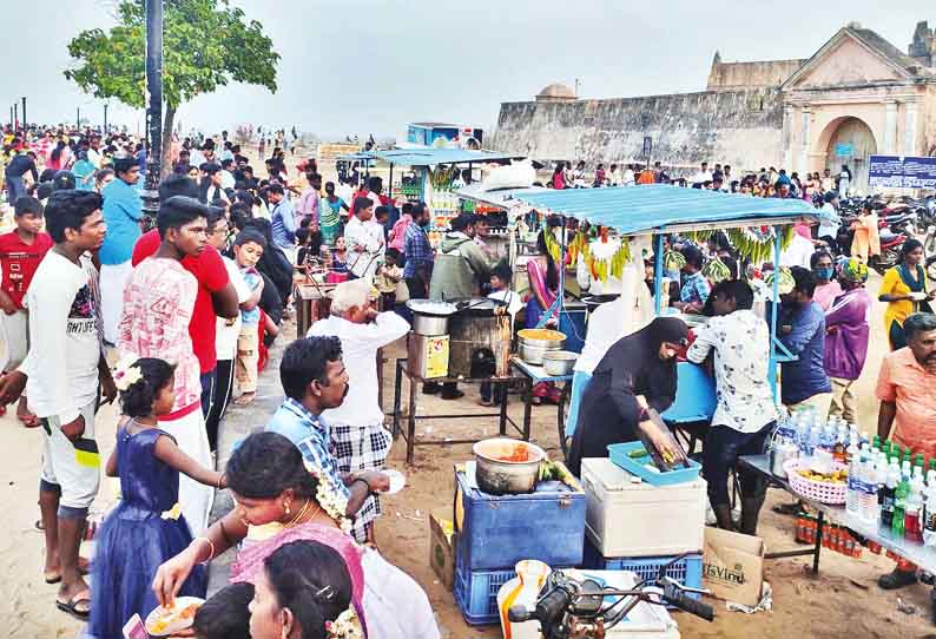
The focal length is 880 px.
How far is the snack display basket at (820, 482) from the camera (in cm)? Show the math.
Edges: (788, 482), (847, 482)
Real span ~ 32.4 cm
Span in the image = 847 - 788 = 59 px
Distance from the camera = focal length * real span / span in the image = 880 * 32.4 / 59 = 483.3 cm
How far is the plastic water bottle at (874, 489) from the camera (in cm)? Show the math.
Edges: (878, 455), (868, 522)
Real span ~ 34.4 cm
Span in the image = sqrt((878 - 868)**2 + (522 - 455)**2) = 68 px
Distance from the camera = focal length * real span / span in the image = 880 * 34.4 / 68 = 445.2 cm
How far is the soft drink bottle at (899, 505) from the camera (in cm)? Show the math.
Edges: (903, 480), (897, 534)
Real span ~ 26.8 cm
Span in the image = sqrt((903 - 897)**2 + (534 - 480)**2) = 54 px
Distance from the camera = focal length * real span / span in the image = 880 * 26.8 / 54 = 436.7 cm
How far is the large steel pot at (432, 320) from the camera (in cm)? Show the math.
Edges: (408, 308), (457, 308)
Real span ~ 38.1 cm
Span in the image = 457 - 408 = 49 px
Distance from the camera = focal length * real span / span in the image = 880 * 38.1 / 49 = 684.2 cm
